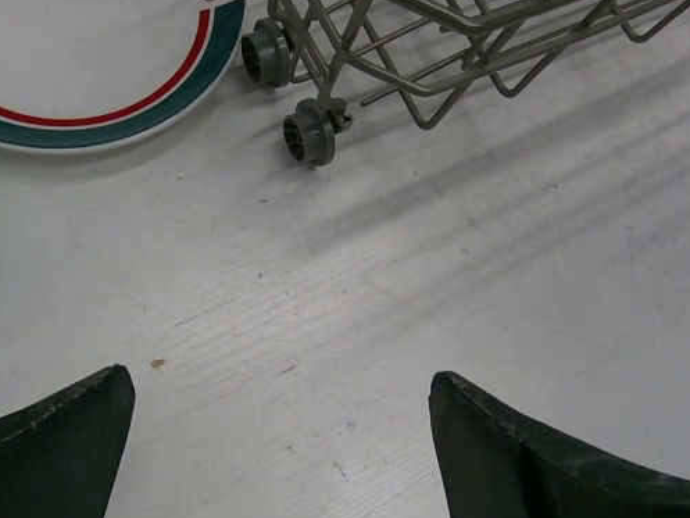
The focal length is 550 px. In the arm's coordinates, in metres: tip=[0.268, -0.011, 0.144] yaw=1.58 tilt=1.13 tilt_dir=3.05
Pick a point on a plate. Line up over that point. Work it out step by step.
Plate: at (28, 65)
Where the gripper would land: (236, 413)
Gap right in the picture ≈ -0.117 m
Gap up in the picture ≈ 0.180 m
Picture right, in the arm's axes = (cos(yaw), sin(yaw)) = (cos(1.58), sin(1.58)) = (-0.009, 1.000)
Picture up, in the arm's axes = (-sin(yaw), cos(yaw)) = (-1.000, -0.009)
Move = gap right × picture right + gap up × picture up = -0.117 × (-0.009, 1.000) + 0.180 × (-1.000, -0.009) = (-0.179, -0.119) m
New position = tip + move = (0.268, -0.011) + (-0.179, -0.119) = (0.089, -0.130) m
Distance to move = √((-0.179)² + (-0.119)²) = 0.215 m
Lined up before moving (within 0.02 m)? 0.215 ≥ 0.02, so no
